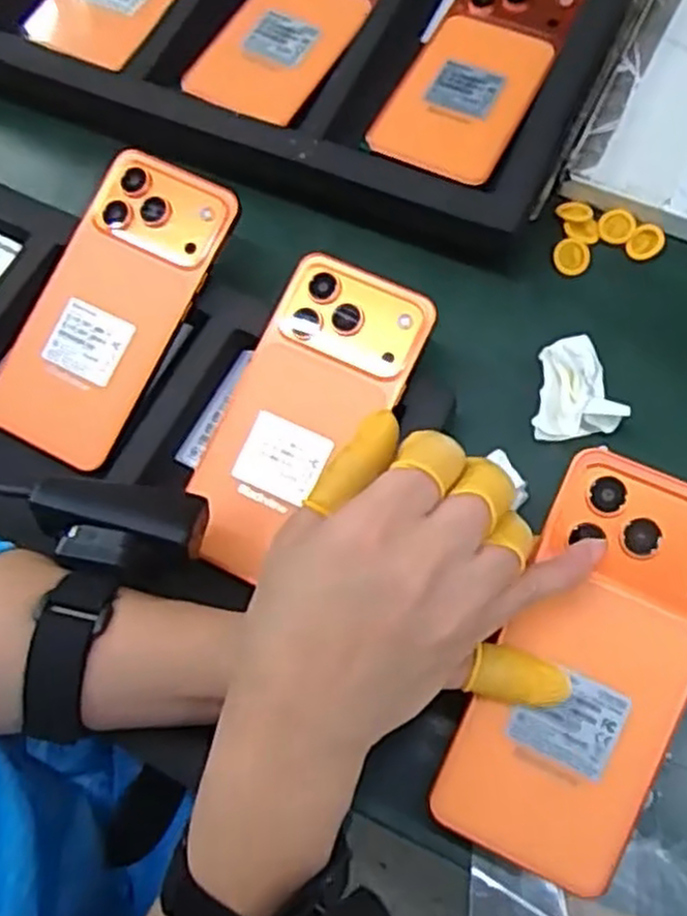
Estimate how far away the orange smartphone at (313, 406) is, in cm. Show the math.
Edges: (377, 275), (225, 571)
Actual size across the view ≈ 16.6 cm
Apparent size = √((377 - 225)² + (571 - 275)²) = 333 px
Focal length ≈ 790 px
Depth = focal length · actual size / apparent size = 790 · 16.6 / 333 = 39.4 cm
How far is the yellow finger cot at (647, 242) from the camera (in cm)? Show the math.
Edges: (624, 244), (665, 244)
Actual size across the view ≈ 2.3 cm
Apparent size = 665 - 624 = 41 px
Depth = focal length · actual size / apparent size = 790 · 2.3 / 41 = 44.3 cm
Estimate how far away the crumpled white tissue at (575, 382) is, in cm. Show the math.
Edges: (580, 334), (580, 438)
Actual size across the view ≈ 5.4 cm
Apparent size = 438 - 334 = 104 px
Depth = focal length · actual size / apparent size = 790 · 5.4 / 104 = 41.0 cm
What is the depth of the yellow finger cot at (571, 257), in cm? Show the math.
Edges: (570, 237), (570, 277)
Actual size across the view ≈ 2.2 cm
Apparent size = 277 - 237 = 40 px
Depth = focal length · actual size / apparent size = 790 · 2.2 / 40 = 43.5 cm
